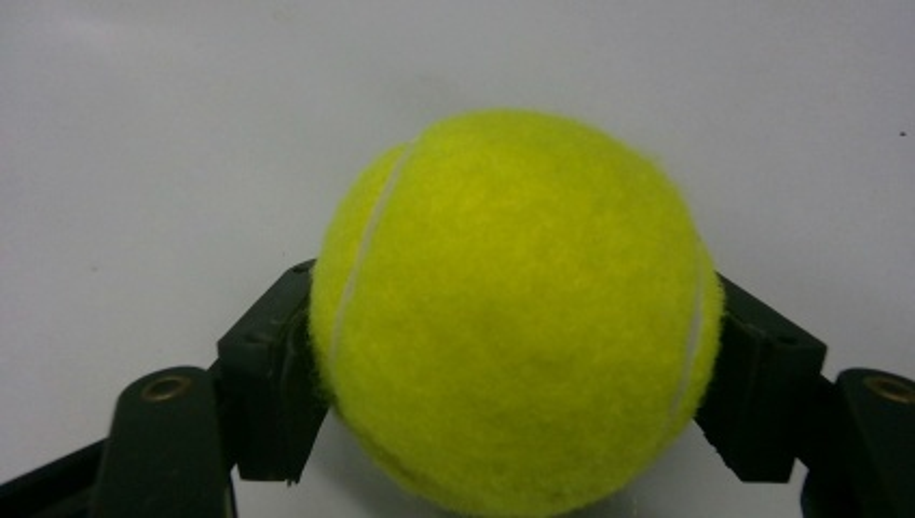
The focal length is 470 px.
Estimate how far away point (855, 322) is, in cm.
11.9
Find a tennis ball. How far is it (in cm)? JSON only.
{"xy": [516, 290], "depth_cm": 5.9}
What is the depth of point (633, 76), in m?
0.15
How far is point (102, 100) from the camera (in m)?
0.14
